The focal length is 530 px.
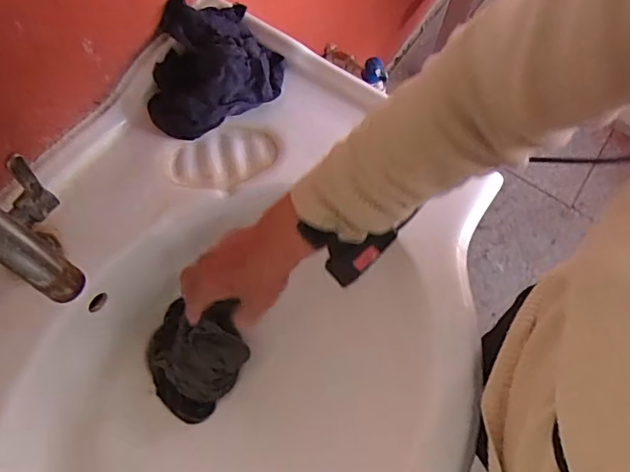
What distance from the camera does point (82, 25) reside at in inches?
19.23

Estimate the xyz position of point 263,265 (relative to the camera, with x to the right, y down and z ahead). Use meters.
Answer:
(-0.046, 0.026, 0.475)

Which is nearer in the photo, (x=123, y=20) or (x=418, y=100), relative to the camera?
(x=418, y=100)

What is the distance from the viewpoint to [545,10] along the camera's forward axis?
0.867 feet

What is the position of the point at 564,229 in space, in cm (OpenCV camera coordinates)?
(65.0, -1.7, 136.7)

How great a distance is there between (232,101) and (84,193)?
0.176m

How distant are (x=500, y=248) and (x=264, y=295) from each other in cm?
95.3

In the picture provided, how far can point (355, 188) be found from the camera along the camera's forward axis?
40.2 centimetres

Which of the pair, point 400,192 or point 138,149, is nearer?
point 400,192

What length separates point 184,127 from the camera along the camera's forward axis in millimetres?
556

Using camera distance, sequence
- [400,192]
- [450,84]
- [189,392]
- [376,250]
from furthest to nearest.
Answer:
[189,392] → [376,250] → [400,192] → [450,84]

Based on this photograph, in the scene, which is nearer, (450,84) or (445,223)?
(450,84)

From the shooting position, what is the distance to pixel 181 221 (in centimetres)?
56.1

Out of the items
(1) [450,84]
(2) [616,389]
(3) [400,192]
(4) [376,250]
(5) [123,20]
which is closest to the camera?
(2) [616,389]

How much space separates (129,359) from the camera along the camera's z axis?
625mm

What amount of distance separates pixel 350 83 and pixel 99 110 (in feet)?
0.886

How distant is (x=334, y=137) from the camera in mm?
565

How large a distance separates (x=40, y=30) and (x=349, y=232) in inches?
12.57

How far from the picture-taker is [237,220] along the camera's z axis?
0.581 metres

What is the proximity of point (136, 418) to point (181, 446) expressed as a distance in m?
0.060

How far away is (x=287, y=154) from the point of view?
22.36 inches

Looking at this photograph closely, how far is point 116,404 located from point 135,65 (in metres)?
0.364

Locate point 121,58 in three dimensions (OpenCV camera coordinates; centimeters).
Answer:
(-20.5, -18.9, 55.8)
